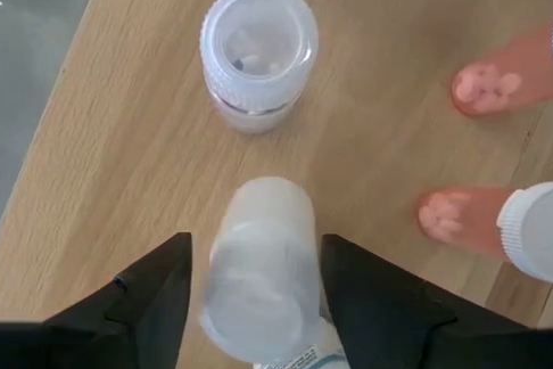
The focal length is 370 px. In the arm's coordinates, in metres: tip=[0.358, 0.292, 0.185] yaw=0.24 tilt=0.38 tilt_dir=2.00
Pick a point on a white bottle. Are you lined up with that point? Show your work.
White bottle: pixel (258, 320)
Spot straight below the gripper: (264, 252)
Gap right in the image ≈ -0.002 m
Gap up in the image ≈ -0.016 m
Image right, in the arm's axes = (cos(yaw), sin(yaw)) = (cos(0.24), sin(0.24)) = (0.971, 0.238)
Image up, in the arm's axes = (-sin(yaw), cos(yaw)) = (-0.238, 0.971)
Move = gap right × image right + gap up × image up = -0.002 × (0.971, 0.238) + (-0.016) × (-0.238, 0.971) = (0.002, -0.016) m
Target = tip + move = (0.358, 0.292) + (0.002, -0.016) = (0.360, 0.276) m
Length of the move = √(0.002² + (-0.016)²) = 0.016 m
Lined up (within 0.02 m)? 0.016 < 0.02, so yes
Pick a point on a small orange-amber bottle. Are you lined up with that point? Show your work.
Small orange-amber bottle: pixel (537, 70)
Spot straight below the gripper: (264, 252)
Gap right in the image ≈ 0.082 m
Gap up in the image ≈ 0.054 m
Image right, in the arm's axes = (cos(yaw), sin(yaw)) = (cos(0.24), sin(0.24)) = (0.971, 0.238)
Image up, in the arm's axes = (-sin(yaw), cos(yaw)) = (-0.238, 0.971)
Move = gap right × image right + gap up × image up = 0.082 × (0.971, 0.238) + 0.054 × (-0.238, 0.971) = (0.067, 0.072) m
Target = tip + move = (0.358, 0.292) + (0.067, 0.072) = (0.425, 0.364) m
Length of the move = √(0.067² + 0.072²) = 0.098 m
Lined up (within 0.02 m)? 0.098 ≥ 0.02, so no
